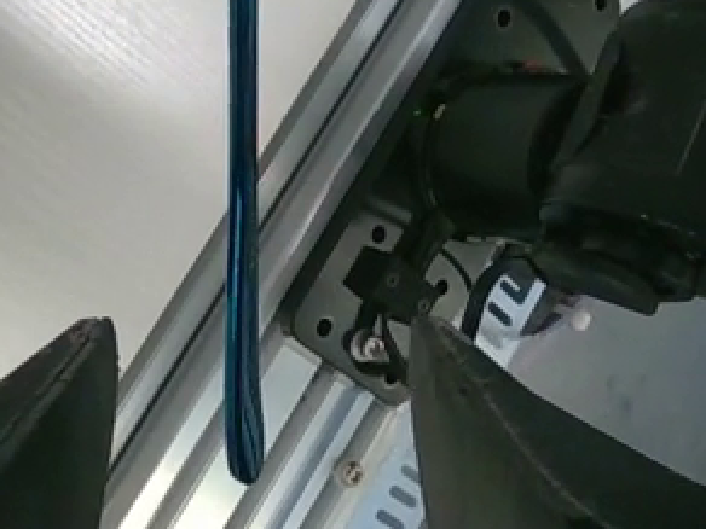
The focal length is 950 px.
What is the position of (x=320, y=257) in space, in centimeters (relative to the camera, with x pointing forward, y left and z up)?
(34.3, 1.2, 0.3)

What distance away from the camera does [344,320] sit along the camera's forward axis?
35.2cm

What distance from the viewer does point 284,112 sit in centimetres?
33.1

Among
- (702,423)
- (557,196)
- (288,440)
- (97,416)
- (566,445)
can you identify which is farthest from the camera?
(702,423)

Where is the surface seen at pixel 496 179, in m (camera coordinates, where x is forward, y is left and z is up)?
(0.326, -0.048, 0.029)

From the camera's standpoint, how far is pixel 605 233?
0.883 ft

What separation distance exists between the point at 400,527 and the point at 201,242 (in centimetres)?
15.7

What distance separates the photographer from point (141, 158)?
11.83 inches

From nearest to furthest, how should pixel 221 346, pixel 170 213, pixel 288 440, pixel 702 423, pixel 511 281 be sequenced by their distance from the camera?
pixel 170 213
pixel 221 346
pixel 288 440
pixel 511 281
pixel 702 423

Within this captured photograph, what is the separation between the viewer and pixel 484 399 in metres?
0.109

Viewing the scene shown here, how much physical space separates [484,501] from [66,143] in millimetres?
220

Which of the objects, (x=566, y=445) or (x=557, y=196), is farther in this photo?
(x=557, y=196)

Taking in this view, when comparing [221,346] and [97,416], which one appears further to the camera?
[221,346]

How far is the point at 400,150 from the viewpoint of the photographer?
354 millimetres

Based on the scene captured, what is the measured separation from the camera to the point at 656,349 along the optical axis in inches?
19.13

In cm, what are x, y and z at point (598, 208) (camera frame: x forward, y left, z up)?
(26.1, -6.5, 1.5)

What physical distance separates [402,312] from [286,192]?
0.212 feet

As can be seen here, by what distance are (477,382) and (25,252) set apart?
204mm

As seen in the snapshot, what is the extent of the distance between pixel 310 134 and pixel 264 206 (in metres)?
0.032

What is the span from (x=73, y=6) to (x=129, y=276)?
0.290 ft

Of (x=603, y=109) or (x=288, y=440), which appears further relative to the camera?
(x=288, y=440)

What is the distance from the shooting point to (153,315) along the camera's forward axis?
1.031 feet

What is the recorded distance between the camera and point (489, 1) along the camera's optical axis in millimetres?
370
